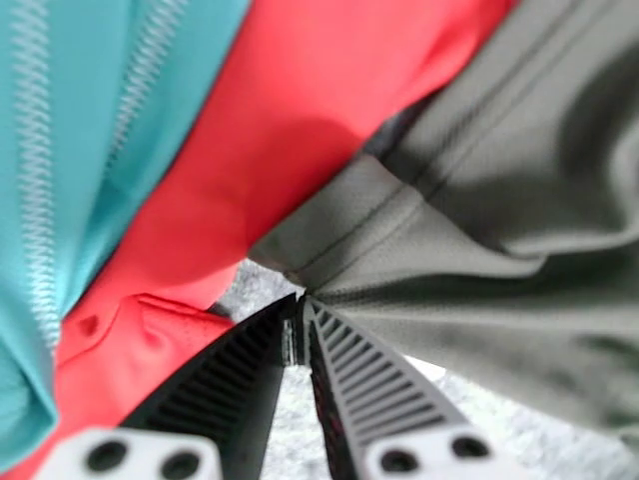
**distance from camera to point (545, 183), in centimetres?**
The depth is 13.9 cm.

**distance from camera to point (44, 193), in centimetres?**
The depth is 10.3 cm.

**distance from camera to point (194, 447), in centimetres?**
The depth is 7.3 cm.

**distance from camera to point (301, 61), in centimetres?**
The depth is 10.7 cm.

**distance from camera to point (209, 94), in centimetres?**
The depth is 10.9 cm.

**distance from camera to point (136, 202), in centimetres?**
The depth is 12.1 cm.

